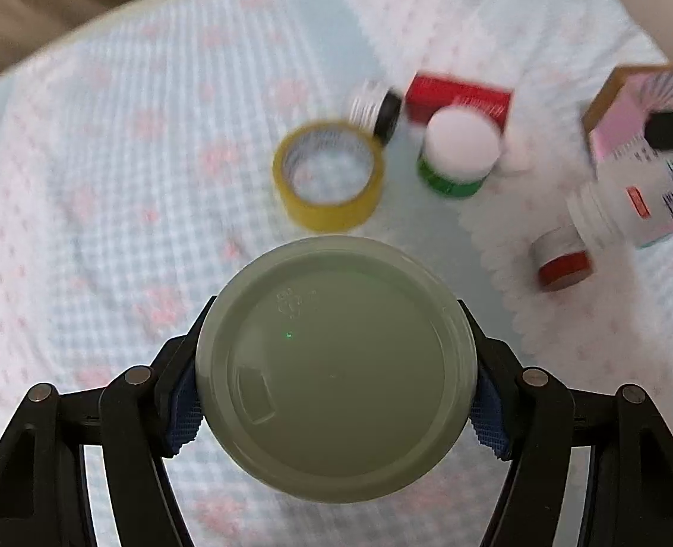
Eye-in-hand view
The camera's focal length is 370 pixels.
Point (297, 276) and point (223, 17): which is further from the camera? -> Point (223, 17)
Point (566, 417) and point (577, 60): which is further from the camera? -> Point (577, 60)
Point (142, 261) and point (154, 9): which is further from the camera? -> Point (154, 9)
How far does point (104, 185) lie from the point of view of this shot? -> 33 cm
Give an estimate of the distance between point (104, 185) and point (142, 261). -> 11 cm
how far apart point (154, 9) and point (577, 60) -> 66 cm
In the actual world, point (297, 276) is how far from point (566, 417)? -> 7 cm
